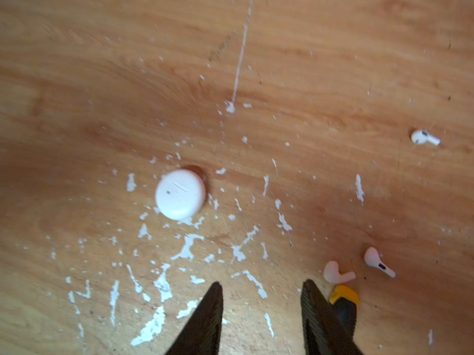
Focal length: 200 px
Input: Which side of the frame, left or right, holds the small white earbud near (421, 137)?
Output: right
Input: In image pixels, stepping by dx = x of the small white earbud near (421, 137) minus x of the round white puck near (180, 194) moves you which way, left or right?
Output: right
